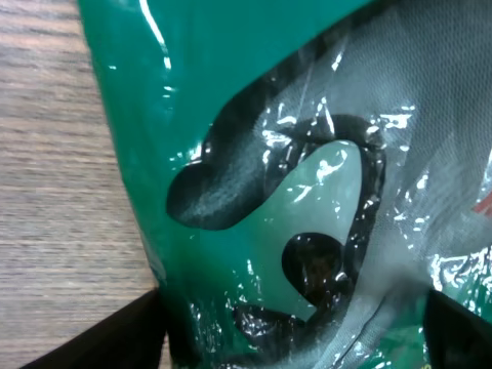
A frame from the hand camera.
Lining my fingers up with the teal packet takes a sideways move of 1.8 centimeters to the right.
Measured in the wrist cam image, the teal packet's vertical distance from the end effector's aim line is 4.6 centimeters up.
